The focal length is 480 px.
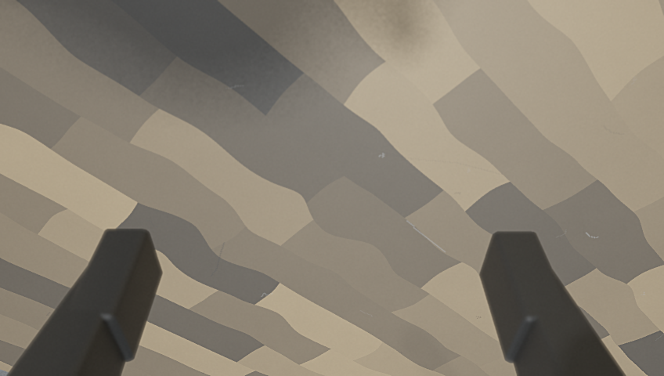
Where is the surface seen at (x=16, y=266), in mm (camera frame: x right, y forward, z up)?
(-142, 218, -35)

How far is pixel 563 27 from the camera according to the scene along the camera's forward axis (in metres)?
0.152

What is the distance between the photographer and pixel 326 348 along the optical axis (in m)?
0.265

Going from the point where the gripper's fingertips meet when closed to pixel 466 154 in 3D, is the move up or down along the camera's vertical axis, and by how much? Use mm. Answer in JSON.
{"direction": "up", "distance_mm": 27}

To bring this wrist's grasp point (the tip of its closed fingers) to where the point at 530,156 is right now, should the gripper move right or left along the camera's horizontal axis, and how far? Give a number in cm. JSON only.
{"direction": "right", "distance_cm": 7.8}

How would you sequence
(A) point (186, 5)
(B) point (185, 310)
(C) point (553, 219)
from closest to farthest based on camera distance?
1. (A) point (186, 5)
2. (C) point (553, 219)
3. (B) point (185, 310)

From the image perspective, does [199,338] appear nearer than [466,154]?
No

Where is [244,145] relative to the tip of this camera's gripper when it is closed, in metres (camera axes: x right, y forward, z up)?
(-0.030, 0.074, 0.030)

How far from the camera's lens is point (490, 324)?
254 millimetres

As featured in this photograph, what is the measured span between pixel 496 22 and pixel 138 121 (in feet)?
0.409

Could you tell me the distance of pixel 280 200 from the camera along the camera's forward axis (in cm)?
19.6

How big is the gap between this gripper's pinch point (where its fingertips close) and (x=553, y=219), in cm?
14.1

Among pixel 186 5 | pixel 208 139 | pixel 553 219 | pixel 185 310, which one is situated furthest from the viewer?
pixel 185 310

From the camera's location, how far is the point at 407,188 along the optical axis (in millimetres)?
193

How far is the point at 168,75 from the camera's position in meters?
0.160

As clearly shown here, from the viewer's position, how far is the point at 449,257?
0.220m

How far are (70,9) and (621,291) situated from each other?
10.33 inches

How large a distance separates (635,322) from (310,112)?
21.2 centimetres

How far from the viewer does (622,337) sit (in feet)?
0.866

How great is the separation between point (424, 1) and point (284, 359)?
0.204 meters

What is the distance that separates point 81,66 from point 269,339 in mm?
165

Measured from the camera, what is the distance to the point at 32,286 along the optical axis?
22.7cm

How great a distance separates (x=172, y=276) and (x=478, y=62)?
0.161 metres

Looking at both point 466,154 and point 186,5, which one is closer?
point 186,5

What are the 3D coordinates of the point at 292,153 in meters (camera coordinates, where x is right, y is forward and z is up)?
(-0.015, 0.181, 0.013)

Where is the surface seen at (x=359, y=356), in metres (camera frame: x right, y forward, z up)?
(0.015, 0.271, -0.094)

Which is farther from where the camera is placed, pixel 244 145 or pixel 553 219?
pixel 553 219
